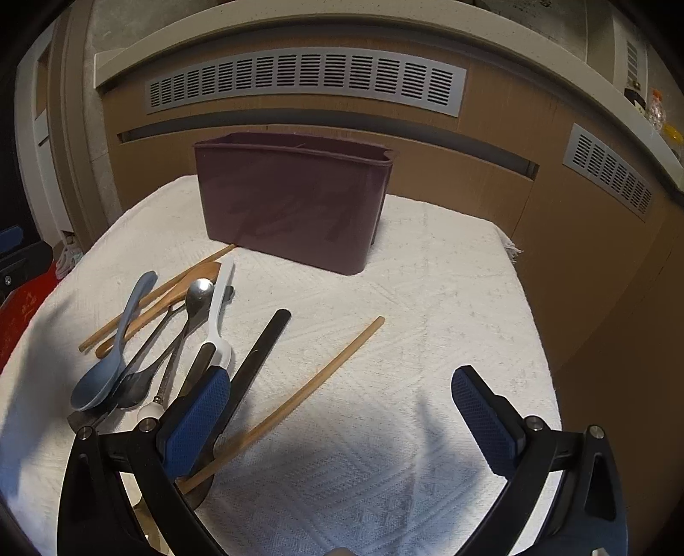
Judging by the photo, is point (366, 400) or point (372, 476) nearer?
point (372, 476)

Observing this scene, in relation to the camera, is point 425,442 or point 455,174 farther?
point 455,174

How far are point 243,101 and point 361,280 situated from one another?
0.36m

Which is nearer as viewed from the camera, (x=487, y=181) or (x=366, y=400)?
(x=366, y=400)

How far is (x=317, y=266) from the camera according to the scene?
241 mm

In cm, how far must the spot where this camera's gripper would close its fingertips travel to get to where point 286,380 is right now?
5.2

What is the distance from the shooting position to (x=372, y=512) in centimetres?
10.2

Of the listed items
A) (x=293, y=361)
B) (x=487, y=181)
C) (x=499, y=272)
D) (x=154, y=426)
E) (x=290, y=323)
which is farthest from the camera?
(x=487, y=181)

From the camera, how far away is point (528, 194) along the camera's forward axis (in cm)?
32.7

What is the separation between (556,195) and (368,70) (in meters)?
0.36

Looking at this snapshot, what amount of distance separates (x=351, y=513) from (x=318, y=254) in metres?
0.20

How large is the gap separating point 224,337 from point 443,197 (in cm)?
36.5

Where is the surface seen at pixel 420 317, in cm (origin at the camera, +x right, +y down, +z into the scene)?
(6.6, 2.3, 20.8)

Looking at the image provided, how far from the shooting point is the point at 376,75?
27.4 cm

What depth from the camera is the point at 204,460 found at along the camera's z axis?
0.364 ft

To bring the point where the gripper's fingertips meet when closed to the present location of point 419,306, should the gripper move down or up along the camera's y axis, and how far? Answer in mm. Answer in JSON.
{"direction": "up", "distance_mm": 23}

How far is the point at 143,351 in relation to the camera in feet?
0.51

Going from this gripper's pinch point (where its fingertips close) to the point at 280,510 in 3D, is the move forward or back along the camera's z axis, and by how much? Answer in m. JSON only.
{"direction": "back", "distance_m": 0.030}

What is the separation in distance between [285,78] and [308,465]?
1.493 feet

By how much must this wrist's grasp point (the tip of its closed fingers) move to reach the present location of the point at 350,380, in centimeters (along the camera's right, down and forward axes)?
(0.5, 2.2, 3.4)

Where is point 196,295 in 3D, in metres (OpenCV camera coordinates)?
(-0.118, 0.004, 0.193)

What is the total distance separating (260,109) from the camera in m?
0.34

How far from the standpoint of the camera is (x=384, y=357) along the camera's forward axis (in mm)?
179

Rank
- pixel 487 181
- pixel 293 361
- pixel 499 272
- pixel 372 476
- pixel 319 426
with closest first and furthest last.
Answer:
pixel 372 476, pixel 319 426, pixel 293 361, pixel 499 272, pixel 487 181

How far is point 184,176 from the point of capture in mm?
403

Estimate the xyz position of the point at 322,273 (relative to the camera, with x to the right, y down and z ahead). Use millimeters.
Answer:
(-16, -15, 239)

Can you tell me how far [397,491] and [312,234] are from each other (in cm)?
20.0
